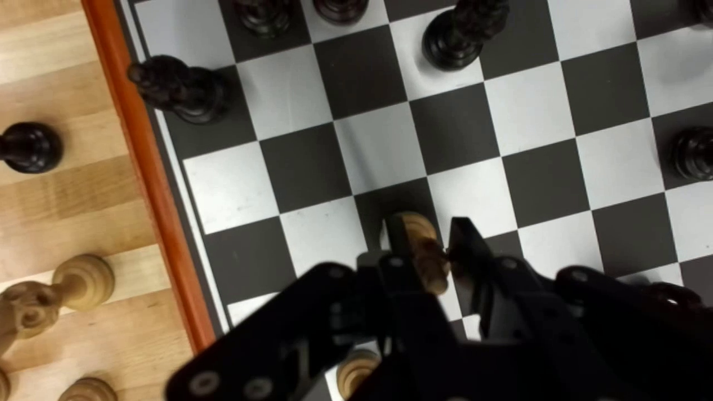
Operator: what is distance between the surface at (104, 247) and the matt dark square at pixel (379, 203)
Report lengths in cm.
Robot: about 15.9 centimetres
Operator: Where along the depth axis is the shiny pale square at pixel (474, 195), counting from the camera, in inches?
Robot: about 8.5 inches
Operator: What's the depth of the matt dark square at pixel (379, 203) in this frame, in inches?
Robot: about 8.5 inches
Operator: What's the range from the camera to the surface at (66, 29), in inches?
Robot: about 8.6 inches
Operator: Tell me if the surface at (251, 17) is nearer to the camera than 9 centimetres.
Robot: no
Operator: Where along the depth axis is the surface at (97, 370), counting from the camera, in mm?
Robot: about 244 millimetres
